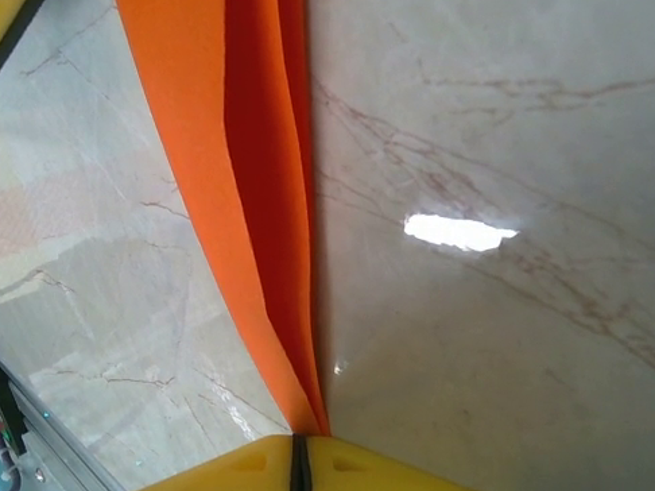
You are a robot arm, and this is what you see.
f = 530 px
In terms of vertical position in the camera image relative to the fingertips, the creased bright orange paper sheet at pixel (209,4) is further up.
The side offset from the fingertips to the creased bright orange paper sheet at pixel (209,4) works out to 1.2 centimeters to the left.
